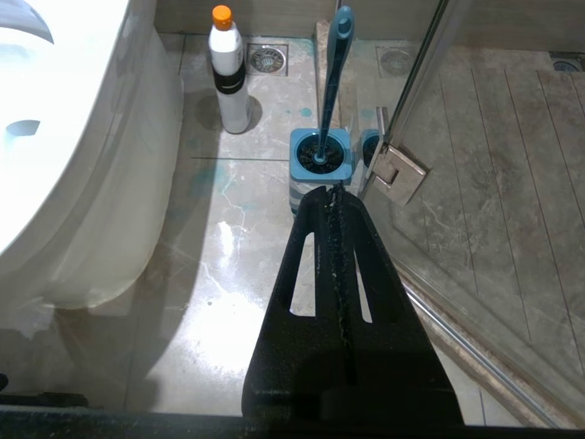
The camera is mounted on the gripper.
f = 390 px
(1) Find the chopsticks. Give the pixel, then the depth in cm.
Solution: Not in this picture
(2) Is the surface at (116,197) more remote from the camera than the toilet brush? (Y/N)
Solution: Y
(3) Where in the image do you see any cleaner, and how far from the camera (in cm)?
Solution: (229,74), 68 cm
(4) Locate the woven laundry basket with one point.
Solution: Woven laundry basket not visible
